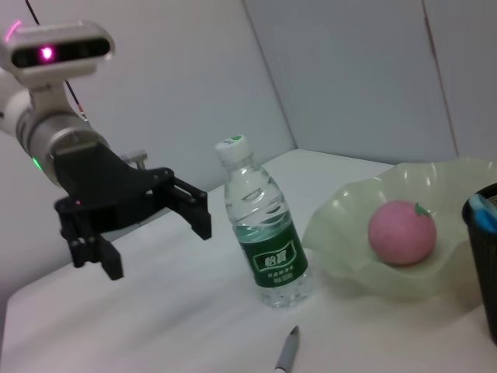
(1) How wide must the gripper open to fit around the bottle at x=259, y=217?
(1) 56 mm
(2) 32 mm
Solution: 1
